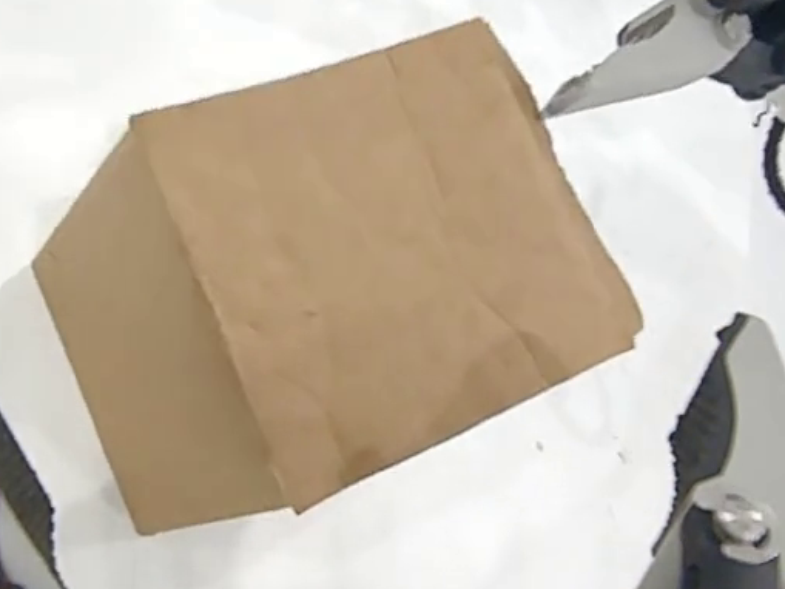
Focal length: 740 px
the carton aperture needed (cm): 7.8
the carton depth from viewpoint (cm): 14.6
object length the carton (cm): 12.9
